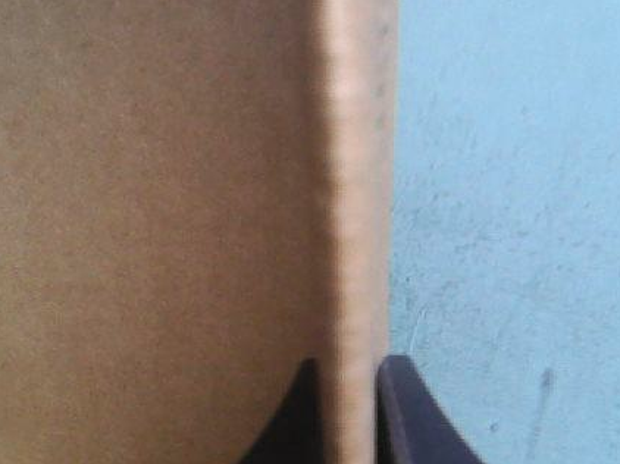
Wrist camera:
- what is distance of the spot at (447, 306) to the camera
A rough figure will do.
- 39 centimeters
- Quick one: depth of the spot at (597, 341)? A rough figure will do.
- 38 centimeters
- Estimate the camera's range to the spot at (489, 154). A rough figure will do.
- 40 centimeters
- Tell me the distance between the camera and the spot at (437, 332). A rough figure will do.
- 38 centimeters
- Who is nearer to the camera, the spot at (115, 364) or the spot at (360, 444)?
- The spot at (360, 444)
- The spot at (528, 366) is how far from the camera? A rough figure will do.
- 38 centimeters
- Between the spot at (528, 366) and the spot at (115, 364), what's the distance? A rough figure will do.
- 26 centimeters
